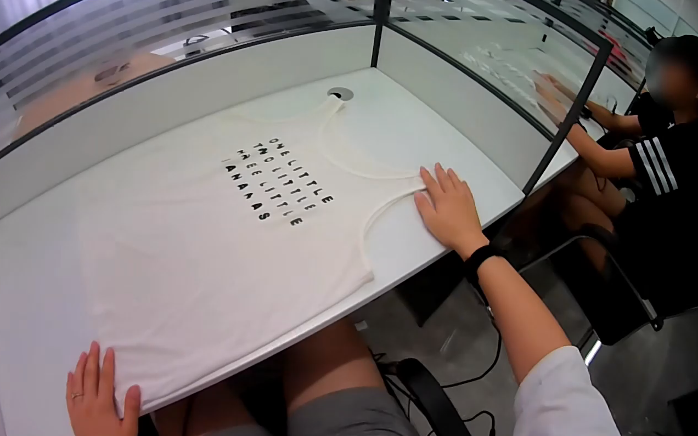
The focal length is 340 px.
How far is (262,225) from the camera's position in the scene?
48.9 cm

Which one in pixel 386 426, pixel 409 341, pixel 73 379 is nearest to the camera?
pixel 73 379

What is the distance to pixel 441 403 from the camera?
1.469 feet

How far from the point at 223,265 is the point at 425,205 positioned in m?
0.318

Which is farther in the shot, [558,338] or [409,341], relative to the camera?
[409,341]

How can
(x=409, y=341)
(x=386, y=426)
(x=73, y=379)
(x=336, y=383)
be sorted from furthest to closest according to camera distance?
(x=409, y=341) → (x=336, y=383) → (x=386, y=426) → (x=73, y=379)

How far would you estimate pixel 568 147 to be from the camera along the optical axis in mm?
763

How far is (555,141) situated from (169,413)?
815 millimetres

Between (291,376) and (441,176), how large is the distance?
1.460 ft

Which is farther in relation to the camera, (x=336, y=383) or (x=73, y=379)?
(x=336, y=383)

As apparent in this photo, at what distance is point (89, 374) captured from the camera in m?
0.295

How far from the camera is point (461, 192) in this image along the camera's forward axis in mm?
557

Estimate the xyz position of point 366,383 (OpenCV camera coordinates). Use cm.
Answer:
(3.7, 29.2, 54.9)

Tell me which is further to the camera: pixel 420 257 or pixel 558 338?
pixel 420 257

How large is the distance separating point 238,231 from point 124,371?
0.261 meters

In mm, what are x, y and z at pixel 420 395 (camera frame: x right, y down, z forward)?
(117, 270, 462)

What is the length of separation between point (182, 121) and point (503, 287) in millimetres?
637

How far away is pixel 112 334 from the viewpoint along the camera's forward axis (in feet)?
1.154

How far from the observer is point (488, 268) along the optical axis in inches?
16.26

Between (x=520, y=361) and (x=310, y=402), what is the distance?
0.363 metres

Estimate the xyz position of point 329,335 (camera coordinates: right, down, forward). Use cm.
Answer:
(-3.3, 21.7, 59.5)

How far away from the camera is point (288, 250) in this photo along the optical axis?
463 mm

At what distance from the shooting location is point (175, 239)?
1.495 ft
